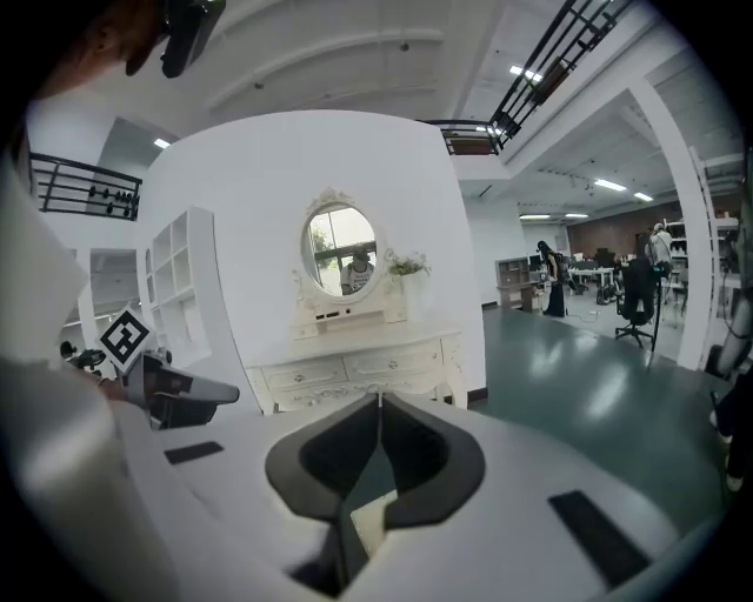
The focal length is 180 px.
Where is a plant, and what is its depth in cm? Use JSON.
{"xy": [401, 266], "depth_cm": 76.0}
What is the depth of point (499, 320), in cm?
277.5
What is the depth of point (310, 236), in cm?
100.9
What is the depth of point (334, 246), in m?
1.015
